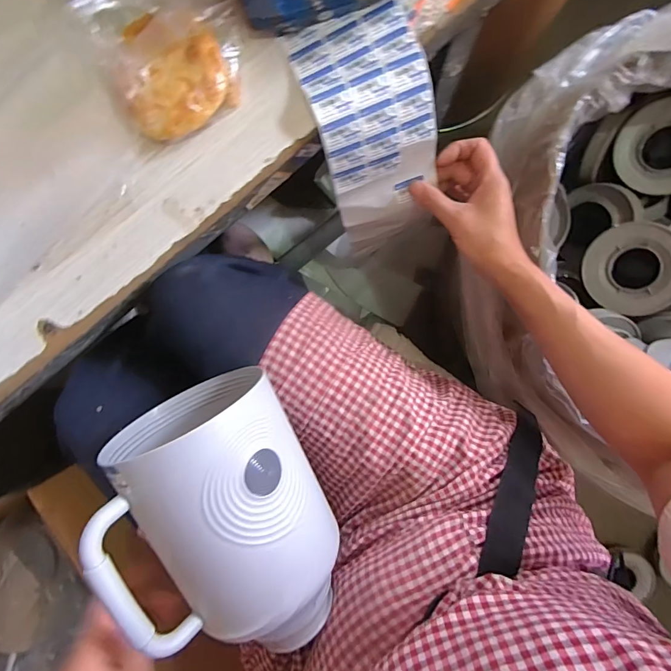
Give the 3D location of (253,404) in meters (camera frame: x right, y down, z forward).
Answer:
(-0.060, 0.050, 0.306)

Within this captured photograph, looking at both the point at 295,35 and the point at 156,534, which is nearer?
the point at 156,534

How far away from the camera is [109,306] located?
1.304 feet

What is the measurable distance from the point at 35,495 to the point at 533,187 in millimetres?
684

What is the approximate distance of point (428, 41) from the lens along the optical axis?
0.346m

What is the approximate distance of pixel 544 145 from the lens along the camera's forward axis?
0.453m

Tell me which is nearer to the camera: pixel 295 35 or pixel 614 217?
pixel 295 35

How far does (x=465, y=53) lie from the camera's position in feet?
1.466

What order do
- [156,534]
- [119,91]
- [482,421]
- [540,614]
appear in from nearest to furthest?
1. [540,614]
2. [156,534]
3. [119,91]
4. [482,421]

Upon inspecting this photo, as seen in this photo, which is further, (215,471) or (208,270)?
(208,270)

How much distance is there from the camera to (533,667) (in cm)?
23.4

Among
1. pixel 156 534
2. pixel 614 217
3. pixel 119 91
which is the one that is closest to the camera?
pixel 156 534

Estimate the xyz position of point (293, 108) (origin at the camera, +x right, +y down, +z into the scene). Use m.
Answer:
(-0.037, -0.201, 0.360)

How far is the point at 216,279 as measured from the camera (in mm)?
391

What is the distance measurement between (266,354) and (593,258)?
0.550 m

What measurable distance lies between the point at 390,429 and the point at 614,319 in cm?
44.2

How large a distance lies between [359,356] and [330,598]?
0.217 m

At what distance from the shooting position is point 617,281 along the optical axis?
24.70 inches

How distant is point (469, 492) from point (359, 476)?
0.104 m

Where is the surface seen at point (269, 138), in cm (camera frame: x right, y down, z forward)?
(-5.9, -17.6, 36.3)

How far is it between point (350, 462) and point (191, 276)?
233 mm

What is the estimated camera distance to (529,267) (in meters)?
0.388

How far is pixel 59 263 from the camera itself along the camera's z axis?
15.22 inches
